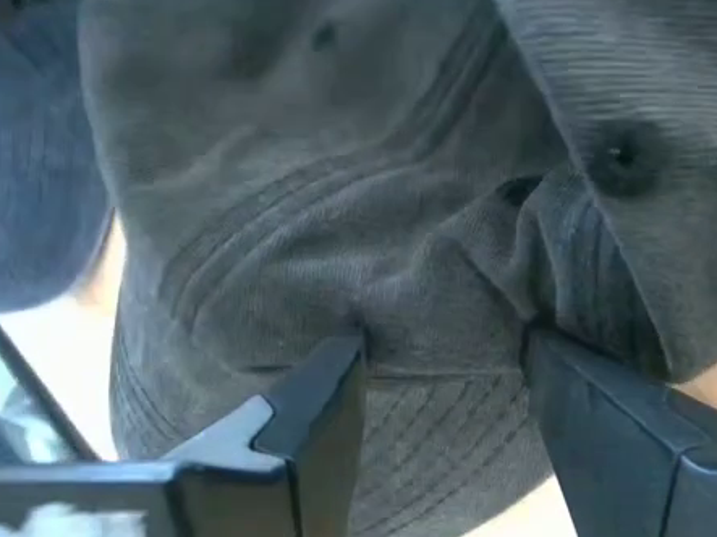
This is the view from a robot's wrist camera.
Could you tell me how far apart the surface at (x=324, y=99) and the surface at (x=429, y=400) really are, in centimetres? 7.2 centimetres
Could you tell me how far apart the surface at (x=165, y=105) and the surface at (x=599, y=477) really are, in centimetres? 12.9 centimetres
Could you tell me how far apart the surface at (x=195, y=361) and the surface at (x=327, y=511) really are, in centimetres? 6.8 centimetres
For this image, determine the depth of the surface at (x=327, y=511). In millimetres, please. 73 millimetres
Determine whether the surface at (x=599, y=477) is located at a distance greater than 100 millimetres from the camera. no
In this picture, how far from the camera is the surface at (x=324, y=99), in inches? 4.9 inches
